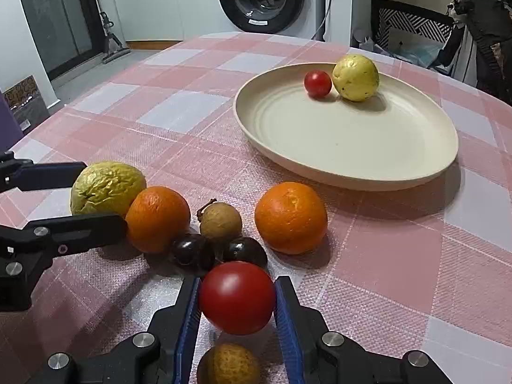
- need width of the brown longan
In inches, please. A rough figure will do.
- ~1 inch
- For the small brown fruit and the brown longan, whose distance to the camera is larger?
- the brown longan
- Depth to the red tomato, please. In inches, please. A rough figure will do.
- ~4 inches
